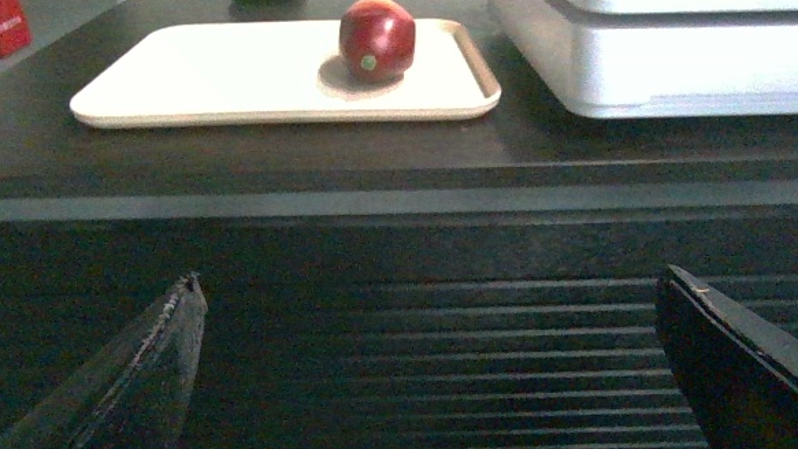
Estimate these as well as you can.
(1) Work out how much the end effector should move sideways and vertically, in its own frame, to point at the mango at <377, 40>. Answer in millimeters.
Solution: 7 left, 48 down
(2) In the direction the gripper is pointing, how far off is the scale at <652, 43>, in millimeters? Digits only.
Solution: 228
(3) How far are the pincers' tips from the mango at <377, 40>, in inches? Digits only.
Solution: 12.7
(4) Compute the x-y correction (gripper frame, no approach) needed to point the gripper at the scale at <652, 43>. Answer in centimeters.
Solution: 14.7 right, 2.2 down
